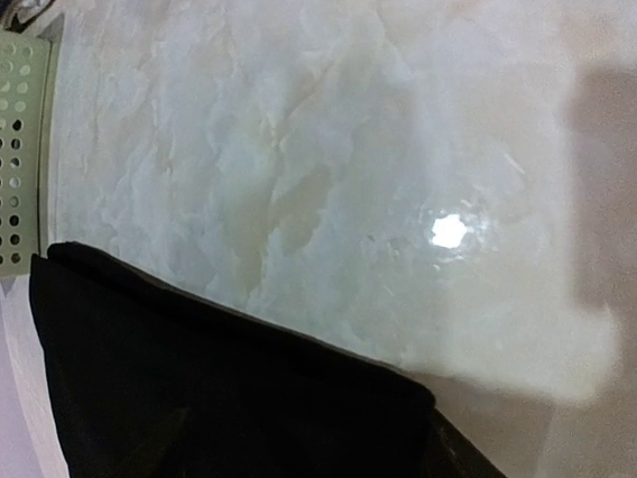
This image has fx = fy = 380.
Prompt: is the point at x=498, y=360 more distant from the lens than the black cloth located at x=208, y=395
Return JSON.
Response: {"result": false}

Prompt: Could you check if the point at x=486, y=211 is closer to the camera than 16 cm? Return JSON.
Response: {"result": true}

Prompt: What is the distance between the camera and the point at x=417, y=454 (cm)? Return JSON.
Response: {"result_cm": 9.0}

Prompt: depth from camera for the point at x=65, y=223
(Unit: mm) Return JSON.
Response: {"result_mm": 214}

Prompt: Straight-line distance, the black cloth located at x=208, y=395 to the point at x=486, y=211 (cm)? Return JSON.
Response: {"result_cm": 10.7}

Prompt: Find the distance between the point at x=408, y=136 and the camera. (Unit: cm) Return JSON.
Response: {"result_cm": 9.2}

